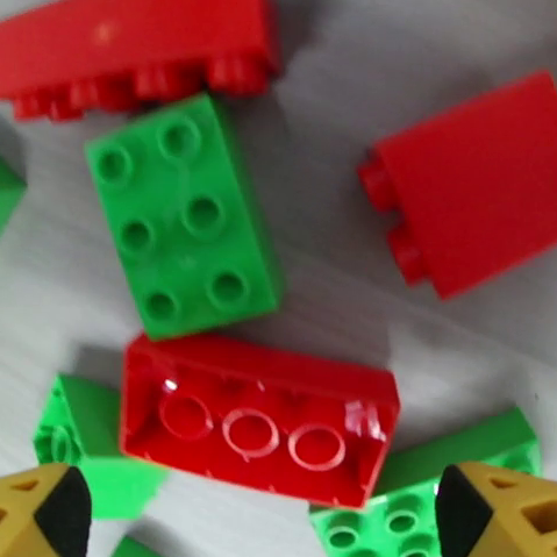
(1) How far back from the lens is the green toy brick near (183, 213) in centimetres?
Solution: 10 cm
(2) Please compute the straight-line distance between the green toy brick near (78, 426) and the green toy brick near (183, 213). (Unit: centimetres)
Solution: 6 cm
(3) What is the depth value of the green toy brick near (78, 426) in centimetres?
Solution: 11 cm
